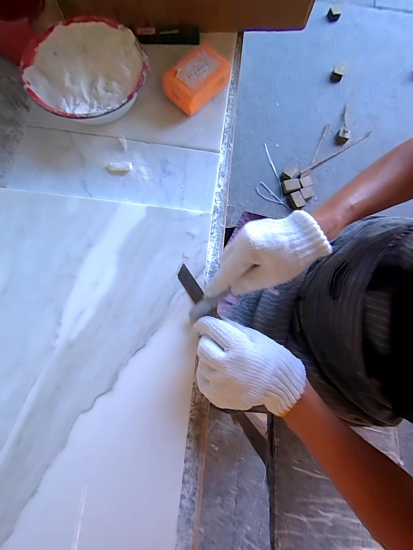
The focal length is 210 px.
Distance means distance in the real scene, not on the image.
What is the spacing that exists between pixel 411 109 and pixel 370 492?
1.829 metres

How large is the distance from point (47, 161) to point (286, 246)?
1.202ft

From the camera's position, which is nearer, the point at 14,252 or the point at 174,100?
the point at 14,252

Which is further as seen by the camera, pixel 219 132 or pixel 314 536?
pixel 314 536

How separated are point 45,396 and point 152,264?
0.206 m

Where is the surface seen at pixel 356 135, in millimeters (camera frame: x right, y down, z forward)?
(826, -769, 1181)

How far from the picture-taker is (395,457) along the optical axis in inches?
16.42

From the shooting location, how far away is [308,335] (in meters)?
0.328

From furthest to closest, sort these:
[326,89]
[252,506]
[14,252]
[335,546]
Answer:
[326,89] > [252,506] > [335,546] > [14,252]

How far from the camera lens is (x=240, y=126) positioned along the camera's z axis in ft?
4.074

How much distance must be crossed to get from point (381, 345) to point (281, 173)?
1131 mm

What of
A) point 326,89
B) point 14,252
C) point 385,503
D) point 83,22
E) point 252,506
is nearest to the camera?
point 385,503

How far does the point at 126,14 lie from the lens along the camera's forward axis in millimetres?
352

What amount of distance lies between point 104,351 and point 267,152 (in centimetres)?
128.6

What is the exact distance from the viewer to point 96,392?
262 millimetres

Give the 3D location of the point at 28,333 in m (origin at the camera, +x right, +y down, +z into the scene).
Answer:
(-0.224, 0.074, 0.271)

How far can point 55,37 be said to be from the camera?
30.4 centimetres

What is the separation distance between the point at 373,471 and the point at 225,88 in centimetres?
53.5

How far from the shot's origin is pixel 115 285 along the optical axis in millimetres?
283

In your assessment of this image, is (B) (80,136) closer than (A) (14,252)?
No

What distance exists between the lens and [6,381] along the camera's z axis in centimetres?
26.3

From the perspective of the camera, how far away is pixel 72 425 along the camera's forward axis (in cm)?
25.4

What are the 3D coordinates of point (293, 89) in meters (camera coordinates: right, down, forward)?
(0.484, -1.030, 1.190)
